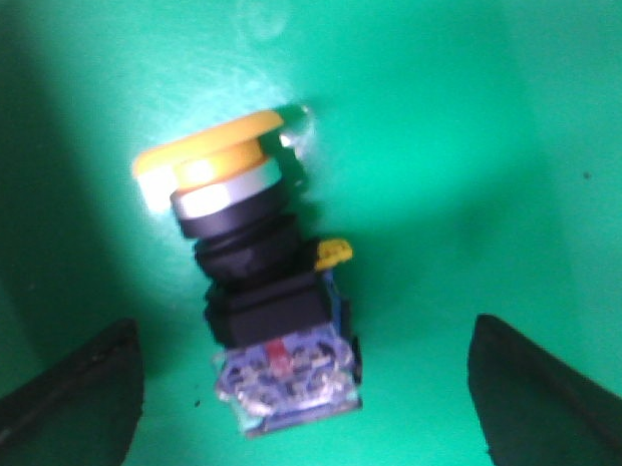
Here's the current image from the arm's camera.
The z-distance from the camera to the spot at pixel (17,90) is 5.8 in.
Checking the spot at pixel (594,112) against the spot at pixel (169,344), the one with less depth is the spot at pixel (594,112).
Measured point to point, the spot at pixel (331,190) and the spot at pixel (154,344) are 3.0 in apart.
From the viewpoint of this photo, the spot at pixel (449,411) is 6.6 in away.
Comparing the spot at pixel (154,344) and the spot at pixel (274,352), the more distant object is the spot at pixel (154,344).
